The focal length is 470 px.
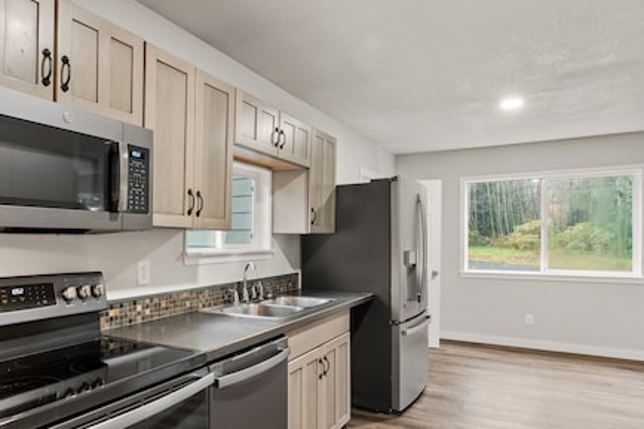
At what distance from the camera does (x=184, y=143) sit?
210 cm

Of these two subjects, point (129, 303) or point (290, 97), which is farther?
point (290, 97)

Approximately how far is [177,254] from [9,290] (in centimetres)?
98

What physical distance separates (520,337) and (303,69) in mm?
4239

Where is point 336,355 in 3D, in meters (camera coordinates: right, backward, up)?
(0.08, -2.95, -0.89)

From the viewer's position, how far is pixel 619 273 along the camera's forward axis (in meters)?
5.42

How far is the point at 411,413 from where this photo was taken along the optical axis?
3.57 meters

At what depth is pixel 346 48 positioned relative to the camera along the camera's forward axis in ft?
9.74

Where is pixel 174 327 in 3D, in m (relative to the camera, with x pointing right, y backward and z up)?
(-0.68, -2.09, -0.52)

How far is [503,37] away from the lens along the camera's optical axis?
2880 mm

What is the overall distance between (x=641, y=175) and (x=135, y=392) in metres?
5.65

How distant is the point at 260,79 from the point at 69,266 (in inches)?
81.3

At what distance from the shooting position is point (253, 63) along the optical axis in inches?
125

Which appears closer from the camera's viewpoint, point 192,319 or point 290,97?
point 192,319

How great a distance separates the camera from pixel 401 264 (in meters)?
3.60

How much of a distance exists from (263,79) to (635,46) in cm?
232

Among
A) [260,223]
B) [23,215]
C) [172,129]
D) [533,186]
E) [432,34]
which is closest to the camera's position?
[23,215]

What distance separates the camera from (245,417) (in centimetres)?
191

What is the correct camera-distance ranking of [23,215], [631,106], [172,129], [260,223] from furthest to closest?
[631,106] → [260,223] → [172,129] → [23,215]

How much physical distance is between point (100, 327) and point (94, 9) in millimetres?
1421

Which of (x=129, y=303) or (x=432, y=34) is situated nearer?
(x=129, y=303)

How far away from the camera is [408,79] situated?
356cm

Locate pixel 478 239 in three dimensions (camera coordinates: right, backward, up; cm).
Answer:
(192, -608, -33)
